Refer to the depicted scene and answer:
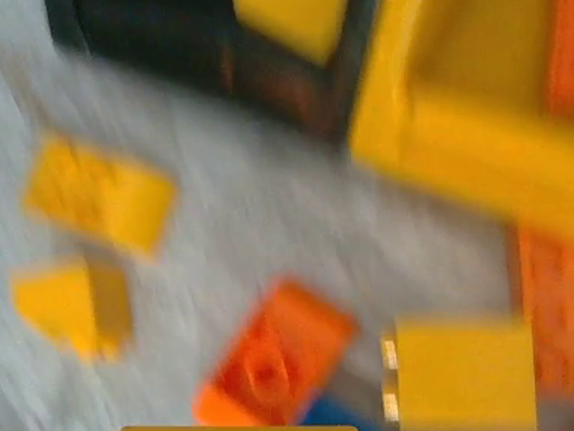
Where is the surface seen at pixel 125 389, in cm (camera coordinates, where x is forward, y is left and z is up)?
(22.2, 6.3, -6.8)

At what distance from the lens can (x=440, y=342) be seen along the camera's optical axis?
177 millimetres

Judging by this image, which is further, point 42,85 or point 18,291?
point 42,85

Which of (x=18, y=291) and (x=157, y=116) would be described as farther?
(x=157, y=116)

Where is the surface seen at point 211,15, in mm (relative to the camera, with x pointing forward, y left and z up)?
(203, 26, 67)

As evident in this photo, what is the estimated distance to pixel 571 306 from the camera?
184 millimetres

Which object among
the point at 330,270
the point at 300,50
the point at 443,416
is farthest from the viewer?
the point at 330,270

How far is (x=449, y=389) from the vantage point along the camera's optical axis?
0.17m

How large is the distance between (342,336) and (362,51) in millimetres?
88

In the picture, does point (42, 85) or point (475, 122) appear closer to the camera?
point (475, 122)

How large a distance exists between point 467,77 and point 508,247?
6.2cm

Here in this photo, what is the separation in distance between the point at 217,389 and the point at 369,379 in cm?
5.4

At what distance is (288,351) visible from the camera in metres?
0.19

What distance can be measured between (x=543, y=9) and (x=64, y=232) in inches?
7.87

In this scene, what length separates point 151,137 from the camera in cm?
24.1

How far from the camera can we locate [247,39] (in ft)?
0.64

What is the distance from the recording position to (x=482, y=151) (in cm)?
17.6

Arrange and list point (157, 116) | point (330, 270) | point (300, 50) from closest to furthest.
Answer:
1. point (300, 50)
2. point (330, 270)
3. point (157, 116)

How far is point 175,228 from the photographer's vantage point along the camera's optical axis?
0.23 m

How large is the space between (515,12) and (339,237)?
10.1 centimetres

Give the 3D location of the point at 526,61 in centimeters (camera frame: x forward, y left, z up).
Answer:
(21.7, -8.3, 5.3)

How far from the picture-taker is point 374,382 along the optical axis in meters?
0.21

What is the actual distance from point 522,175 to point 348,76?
0.188 ft
